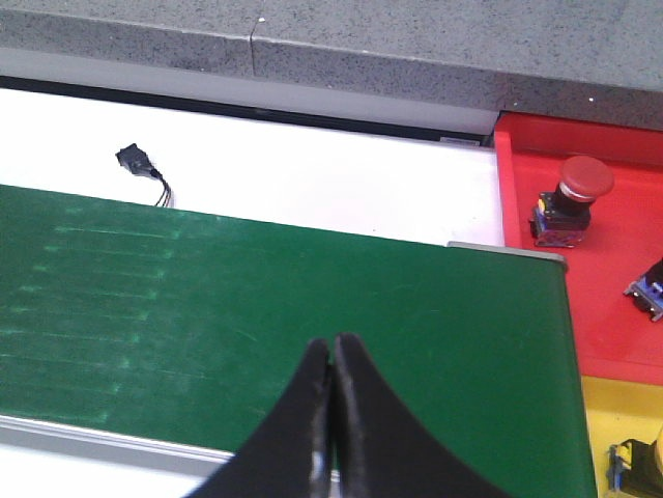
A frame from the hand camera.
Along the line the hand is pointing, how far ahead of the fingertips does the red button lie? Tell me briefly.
Something like 252 mm.
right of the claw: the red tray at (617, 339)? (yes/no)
yes
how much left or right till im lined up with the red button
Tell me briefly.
Should be 181 mm right.
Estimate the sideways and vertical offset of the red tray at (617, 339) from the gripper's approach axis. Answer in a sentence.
Go 205 mm right and 126 mm down.
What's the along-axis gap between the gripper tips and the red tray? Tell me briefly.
216 mm ahead.
